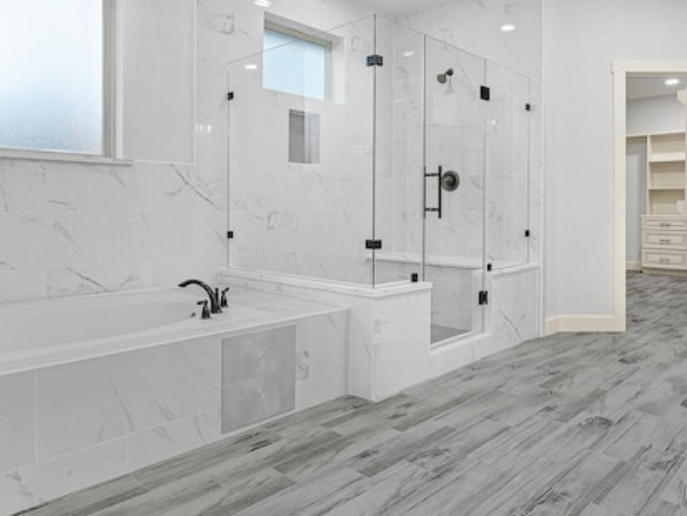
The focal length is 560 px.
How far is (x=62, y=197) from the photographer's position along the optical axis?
9.44ft

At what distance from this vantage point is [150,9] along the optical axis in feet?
10.4

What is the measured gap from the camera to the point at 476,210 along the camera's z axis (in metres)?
3.80

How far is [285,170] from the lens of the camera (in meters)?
3.46

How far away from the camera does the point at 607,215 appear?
4.46 m

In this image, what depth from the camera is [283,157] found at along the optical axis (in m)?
3.45

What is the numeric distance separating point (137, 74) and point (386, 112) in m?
1.47

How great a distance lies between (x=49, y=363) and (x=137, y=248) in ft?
4.65

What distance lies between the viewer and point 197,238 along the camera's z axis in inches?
137

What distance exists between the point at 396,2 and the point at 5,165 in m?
3.43

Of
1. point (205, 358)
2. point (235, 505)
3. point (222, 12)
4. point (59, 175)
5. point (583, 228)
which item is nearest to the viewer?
point (235, 505)

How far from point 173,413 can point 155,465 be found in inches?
7.5

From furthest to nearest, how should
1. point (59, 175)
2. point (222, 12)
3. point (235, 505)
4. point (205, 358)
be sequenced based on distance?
point (222, 12) → point (59, 175) → point (205, 358) → point (235, 505)

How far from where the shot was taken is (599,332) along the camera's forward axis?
4486 millimetres

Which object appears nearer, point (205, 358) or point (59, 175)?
point (205, 358)

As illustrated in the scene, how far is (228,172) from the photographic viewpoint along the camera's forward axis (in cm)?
361

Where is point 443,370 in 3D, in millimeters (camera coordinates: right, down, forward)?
(583, 654, 3354)

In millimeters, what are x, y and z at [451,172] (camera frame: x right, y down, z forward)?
(703, -565, 3630)

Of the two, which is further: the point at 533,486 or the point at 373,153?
the point at 373,153

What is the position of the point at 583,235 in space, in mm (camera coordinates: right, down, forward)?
(1904, -188, 4508)

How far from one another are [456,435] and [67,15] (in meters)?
2.96

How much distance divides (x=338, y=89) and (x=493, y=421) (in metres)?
2.04

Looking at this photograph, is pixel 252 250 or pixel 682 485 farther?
pixel 252 250
